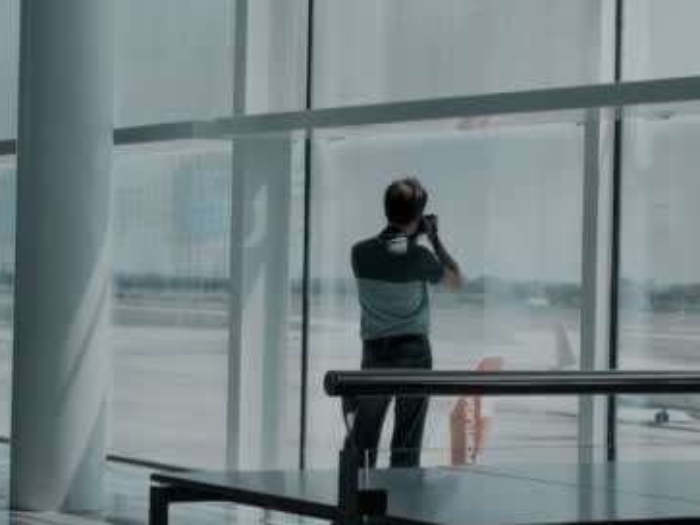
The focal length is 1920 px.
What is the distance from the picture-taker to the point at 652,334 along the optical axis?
8438mm

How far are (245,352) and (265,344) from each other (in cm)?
13

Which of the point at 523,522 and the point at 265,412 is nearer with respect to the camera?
the point at 523,522

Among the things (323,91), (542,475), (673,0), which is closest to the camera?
(542,475)

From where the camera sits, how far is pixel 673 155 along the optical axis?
8.36 metres

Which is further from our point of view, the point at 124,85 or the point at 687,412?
the point at 124,85

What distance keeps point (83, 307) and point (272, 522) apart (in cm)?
142

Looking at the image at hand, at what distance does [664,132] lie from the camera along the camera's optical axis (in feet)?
27.6

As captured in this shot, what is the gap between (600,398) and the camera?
8.41 meters

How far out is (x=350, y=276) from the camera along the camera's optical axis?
1039 cm

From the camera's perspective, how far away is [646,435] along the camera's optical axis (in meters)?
8.62

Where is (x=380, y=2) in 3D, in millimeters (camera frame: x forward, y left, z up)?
(9827, -158, 1325)

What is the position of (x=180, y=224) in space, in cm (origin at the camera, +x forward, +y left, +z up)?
(1157, 102, 23)

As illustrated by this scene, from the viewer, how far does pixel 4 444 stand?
521 inches

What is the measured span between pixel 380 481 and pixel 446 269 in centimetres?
411

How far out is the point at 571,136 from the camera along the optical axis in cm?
882

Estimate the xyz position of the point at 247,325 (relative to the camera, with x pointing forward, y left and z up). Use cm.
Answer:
(1062, 56, -35)

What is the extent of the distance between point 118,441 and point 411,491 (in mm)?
8611

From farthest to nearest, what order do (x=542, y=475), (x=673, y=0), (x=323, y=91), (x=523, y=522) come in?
(x=323, y=91) → (x=673, y=0) → (x=542, y=475) → (x=523, y=522)

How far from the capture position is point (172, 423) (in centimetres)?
1157

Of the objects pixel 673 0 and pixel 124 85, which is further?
pixel 124 85

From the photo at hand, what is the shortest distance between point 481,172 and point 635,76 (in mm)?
1154

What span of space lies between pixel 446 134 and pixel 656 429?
193 cm
